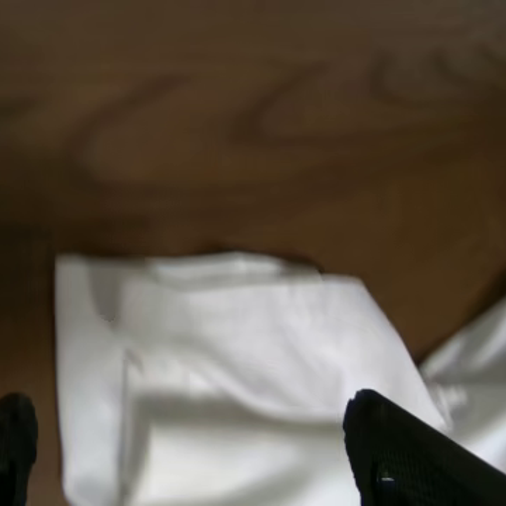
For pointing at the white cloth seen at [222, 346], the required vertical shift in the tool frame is down.
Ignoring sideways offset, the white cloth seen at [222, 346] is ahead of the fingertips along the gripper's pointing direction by 4 in.
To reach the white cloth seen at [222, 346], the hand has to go right.
